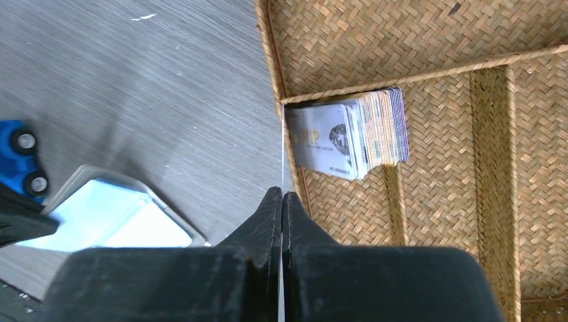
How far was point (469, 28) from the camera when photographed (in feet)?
0.853

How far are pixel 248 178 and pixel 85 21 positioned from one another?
22.3 cm

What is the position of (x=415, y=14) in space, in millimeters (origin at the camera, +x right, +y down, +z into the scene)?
(117, -129, 262)

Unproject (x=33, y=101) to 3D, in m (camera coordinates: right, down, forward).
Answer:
(-0.267, -0.064, 0.322)

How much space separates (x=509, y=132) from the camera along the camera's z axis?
9.05 inches

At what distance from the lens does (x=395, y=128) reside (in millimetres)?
215

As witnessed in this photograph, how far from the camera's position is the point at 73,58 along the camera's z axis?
0.306 metres

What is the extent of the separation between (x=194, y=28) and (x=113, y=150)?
157mm

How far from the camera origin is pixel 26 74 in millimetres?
316

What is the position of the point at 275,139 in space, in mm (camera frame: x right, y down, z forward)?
(-8, -22, 303)

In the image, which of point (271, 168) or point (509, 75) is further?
point (271, 168)

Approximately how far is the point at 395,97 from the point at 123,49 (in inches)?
10.30

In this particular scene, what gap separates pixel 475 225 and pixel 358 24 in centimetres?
23.0

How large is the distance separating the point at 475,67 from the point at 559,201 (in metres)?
0.181

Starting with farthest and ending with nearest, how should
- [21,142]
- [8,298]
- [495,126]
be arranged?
[8,298]
[21,142]
[495,126]

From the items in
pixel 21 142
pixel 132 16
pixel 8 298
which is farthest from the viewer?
pixel 8 298

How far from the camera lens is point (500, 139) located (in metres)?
0.242

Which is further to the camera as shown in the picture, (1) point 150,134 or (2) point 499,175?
(1) point 150,134

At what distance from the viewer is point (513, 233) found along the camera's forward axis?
9.66 inches

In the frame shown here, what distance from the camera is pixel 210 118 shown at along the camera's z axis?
0.306m

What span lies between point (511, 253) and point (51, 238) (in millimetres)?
419

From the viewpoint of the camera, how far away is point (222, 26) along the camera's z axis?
0.283 metres
